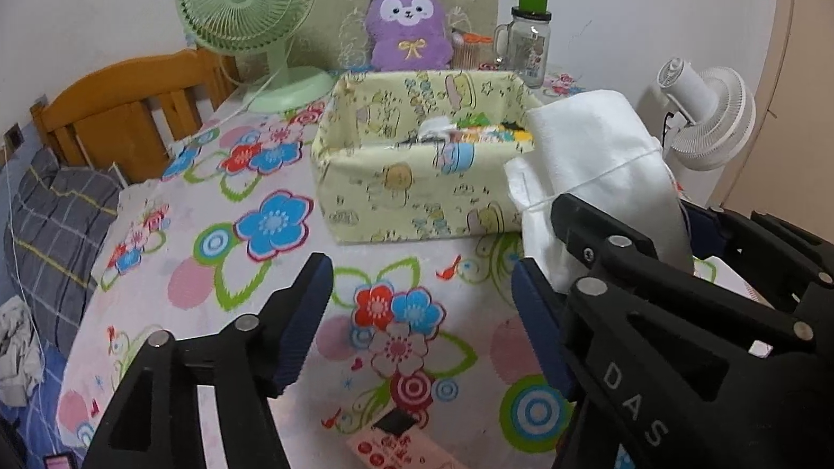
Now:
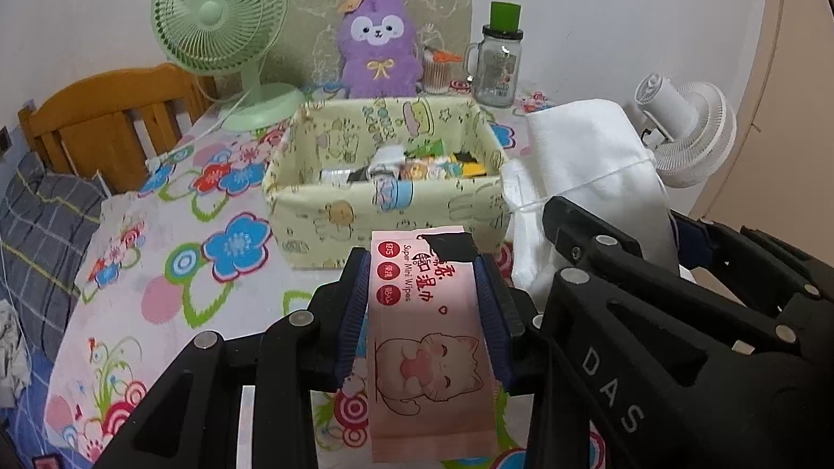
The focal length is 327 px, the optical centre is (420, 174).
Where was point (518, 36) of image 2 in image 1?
[547, 17]
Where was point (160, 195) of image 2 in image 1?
[186, 177]
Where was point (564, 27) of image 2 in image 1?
[587, 11]
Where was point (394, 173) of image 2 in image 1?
[445, 140]
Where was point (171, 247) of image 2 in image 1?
[200, 228]
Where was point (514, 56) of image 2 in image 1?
[543, 37]
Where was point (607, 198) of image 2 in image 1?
moved
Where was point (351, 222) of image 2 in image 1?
[408, 187]
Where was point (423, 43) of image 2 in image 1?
[451, 26]
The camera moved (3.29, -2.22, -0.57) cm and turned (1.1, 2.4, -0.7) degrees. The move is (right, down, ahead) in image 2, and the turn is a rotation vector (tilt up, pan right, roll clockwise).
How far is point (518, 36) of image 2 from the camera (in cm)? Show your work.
In image 1: (547, 17)
Lens distortion: too large to triangulate
Estimated depth ≈ 50.0 cm
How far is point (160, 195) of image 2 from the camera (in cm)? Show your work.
In image 1: (186, 177)
Lens distortion: too large to triangulate
Estimated depth ≈ 34.9 cm
